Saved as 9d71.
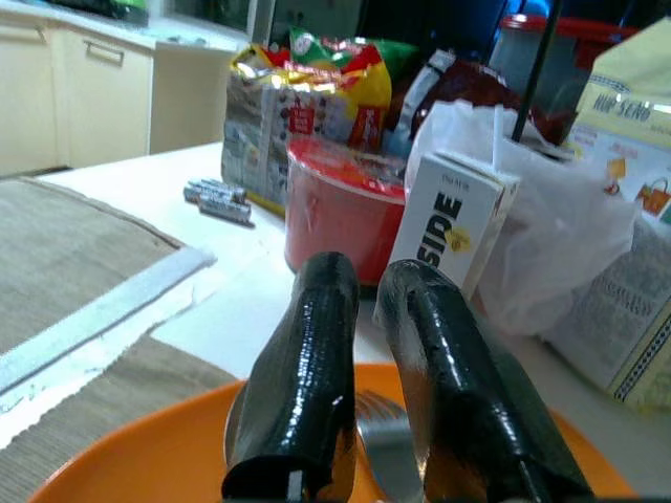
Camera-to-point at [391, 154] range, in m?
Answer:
That's 0.359 m.
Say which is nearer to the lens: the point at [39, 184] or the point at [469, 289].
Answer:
Pretty sure it's the point at [469, 289].
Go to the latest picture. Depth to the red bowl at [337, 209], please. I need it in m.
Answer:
I'd say 0.266 m.
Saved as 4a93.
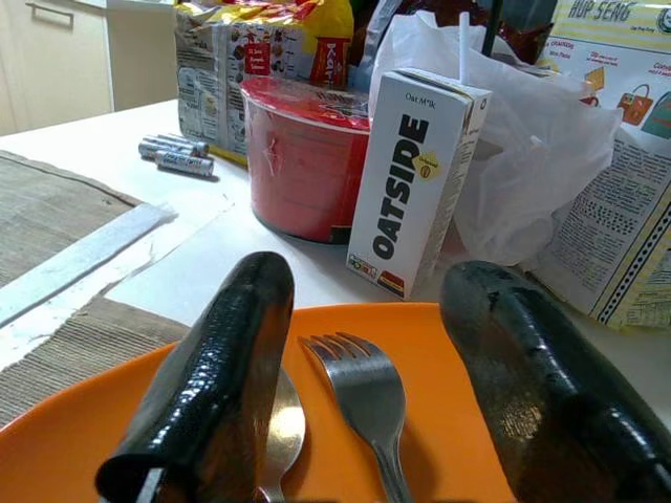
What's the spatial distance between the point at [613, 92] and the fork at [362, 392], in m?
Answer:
About 0.206 m.
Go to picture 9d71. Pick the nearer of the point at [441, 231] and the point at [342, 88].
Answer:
The point at [441, 231], by the look of it.
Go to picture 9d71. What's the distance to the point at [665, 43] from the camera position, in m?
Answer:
That's 0.275 m.
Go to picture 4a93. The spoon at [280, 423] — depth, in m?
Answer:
Looks like 0.139 m.
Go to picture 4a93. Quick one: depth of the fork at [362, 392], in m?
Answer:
Close to 0.149 m.
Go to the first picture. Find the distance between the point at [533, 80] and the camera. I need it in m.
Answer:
Approximately 0.231 m.
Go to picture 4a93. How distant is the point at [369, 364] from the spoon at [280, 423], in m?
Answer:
approx 0.038 m
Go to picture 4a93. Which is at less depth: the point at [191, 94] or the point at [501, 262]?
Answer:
It looks like the point at [501, 262] is nearer.
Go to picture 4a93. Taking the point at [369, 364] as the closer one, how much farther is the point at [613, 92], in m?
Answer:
The point at [613, 92] is farther by 0.067 m.
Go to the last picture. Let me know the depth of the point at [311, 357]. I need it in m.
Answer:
The camera is 0.169 m from the point at [311, 357].
